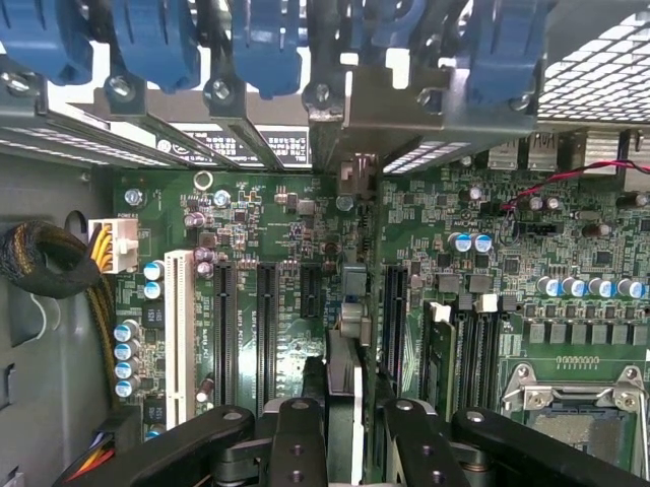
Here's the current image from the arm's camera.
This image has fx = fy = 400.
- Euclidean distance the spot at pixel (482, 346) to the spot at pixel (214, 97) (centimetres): 17
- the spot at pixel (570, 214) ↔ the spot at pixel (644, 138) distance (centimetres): 4
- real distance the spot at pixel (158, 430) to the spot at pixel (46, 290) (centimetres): 10
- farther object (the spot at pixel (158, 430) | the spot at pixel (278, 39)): spot at pixel (158, 430)
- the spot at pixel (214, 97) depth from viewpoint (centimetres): 8
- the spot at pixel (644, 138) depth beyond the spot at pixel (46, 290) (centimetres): 3
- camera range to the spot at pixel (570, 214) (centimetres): 19
